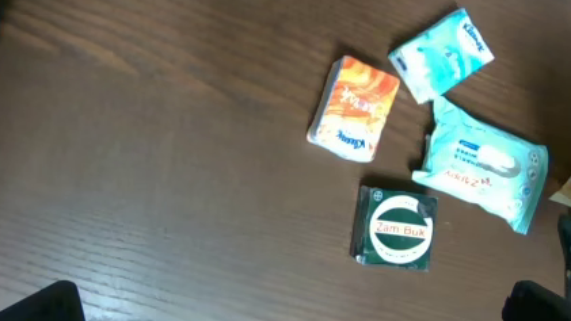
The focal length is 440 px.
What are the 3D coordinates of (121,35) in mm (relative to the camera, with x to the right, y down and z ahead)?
(-127, -97, 339)

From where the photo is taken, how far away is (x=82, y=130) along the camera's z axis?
333 millimetres

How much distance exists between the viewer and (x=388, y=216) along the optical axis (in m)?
0.358

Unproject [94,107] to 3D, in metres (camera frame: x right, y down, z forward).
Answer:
(-0.145, -0.040, 0.335)

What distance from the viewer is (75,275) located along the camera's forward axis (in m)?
0.332

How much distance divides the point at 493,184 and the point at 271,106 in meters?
0.199

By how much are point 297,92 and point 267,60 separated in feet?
0.119

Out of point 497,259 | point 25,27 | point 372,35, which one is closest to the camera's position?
point 25,27

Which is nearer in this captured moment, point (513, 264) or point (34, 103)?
point (34, 103)

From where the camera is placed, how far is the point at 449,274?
0.398 metres

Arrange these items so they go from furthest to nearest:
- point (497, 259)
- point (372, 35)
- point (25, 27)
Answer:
1. point (497, 259)
2. point (372, 35)
3. point (25, 27)

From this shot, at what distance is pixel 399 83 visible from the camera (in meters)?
0.359

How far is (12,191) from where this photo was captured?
32.3 centimetres

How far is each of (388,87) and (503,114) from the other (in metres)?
0.134

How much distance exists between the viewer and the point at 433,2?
39.5cm

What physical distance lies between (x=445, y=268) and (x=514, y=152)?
11.9 cm

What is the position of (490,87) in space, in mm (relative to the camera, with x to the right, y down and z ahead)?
(191, -69, 407)

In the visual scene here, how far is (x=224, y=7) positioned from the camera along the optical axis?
14.00 inches

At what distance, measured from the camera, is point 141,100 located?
0.342 meters

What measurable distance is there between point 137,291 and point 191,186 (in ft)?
0.297

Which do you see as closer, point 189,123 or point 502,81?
point 189,123

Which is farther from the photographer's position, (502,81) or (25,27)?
(502,81)

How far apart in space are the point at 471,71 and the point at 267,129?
0.179 meters
